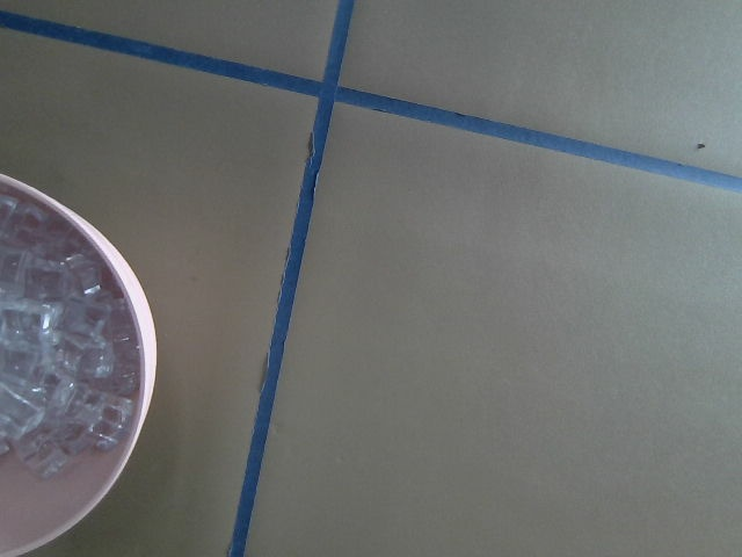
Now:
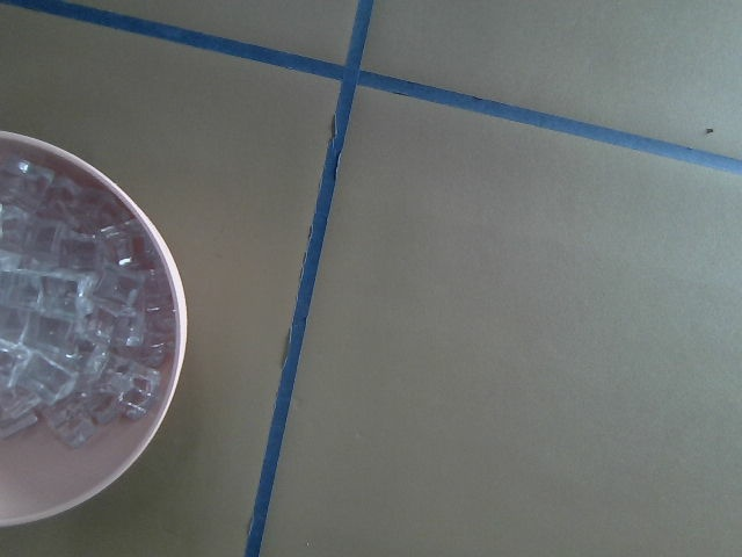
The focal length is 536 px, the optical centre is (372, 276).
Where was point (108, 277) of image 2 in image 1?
[73, 308]
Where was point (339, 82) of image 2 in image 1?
[316, 99]
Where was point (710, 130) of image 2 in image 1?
[701, 145]
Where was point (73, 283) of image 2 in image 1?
[37, 316]
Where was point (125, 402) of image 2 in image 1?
[96, 433]
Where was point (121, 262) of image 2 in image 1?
[87, 292]
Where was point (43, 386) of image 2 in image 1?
[9, 420]
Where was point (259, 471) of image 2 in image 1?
[237, 497]
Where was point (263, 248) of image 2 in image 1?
[240, 271]
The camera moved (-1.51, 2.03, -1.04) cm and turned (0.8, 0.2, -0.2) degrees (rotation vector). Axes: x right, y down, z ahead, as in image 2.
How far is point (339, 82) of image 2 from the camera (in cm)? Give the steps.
In image 1: (316, 99)
Lens distortion: small
Without the rotation = (316, 99) rotated by (-0.8, -0.2, 0.2) degrees = (315, 107)
Disparity in y = 107 - 82 = 25 px
Pixels from centre = 107 - 276 = -169 px
Depth = (focal length · move down - pixels from centre · move ahead) / disparity = (536 · 2.03 - (-169) · (-1.04)) / 25 = (1088.08 - 175.76) / 25 = 912.32 / 25 = 36.5 cm
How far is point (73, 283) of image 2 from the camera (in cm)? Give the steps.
In image 1: (37, 316)
Lens distortion: small
Without the rotation = (37, 316) rotated by (-0.8, -0.2, 0.2) degrees = (34, 322)
Disparity in x = 34 - 73 = -39 px
Pixels from centre = 34 - 372 = -338 px
Depth = (focal length · move right - pixels from centre · move ahead) / disparity = (536 · (-1.51) - (-338) · (-1.04)) / (-39) = (-809.36 - 351.52) / (-39) = -1160.88 / (-39) = 29.8 cm
